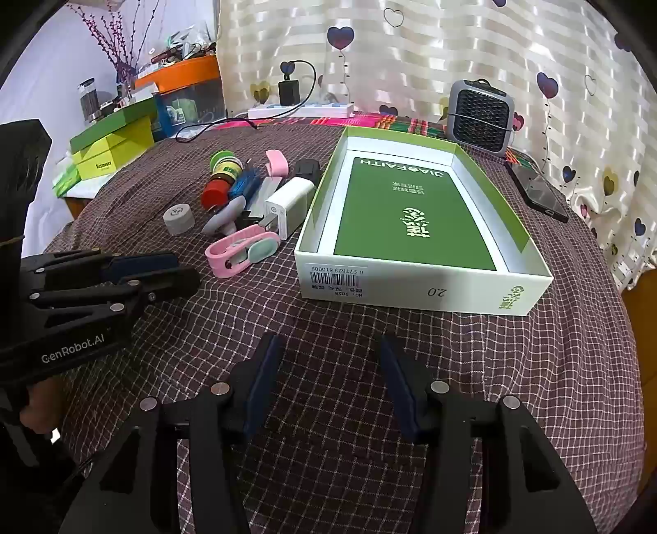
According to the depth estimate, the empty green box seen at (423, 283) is 0.119 m from the camera.
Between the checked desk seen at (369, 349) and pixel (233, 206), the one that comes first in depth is the checked desk seen at (369, 349).
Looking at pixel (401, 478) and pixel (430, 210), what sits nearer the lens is pixel (401, 478).
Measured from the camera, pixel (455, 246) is 0.171 m away.
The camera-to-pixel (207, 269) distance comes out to 0.164 m.
